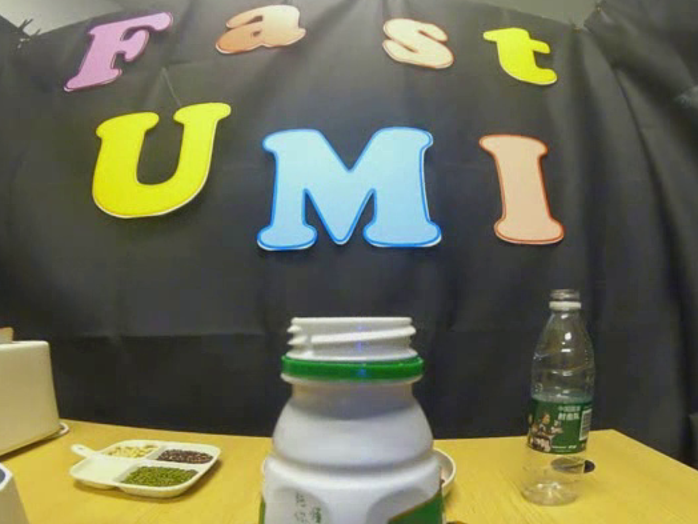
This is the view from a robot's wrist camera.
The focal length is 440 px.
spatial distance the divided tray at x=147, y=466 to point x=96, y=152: 832 millimetres
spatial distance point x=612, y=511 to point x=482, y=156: 791 millimetres
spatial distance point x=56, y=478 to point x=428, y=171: 868 millimetres
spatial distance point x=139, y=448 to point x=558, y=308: 532 millimetres
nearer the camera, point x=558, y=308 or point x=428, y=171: point x=558, y=308
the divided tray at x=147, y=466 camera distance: 412 millimetres
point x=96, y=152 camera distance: 888 millimetres
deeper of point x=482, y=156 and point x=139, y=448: point x=482, y=156
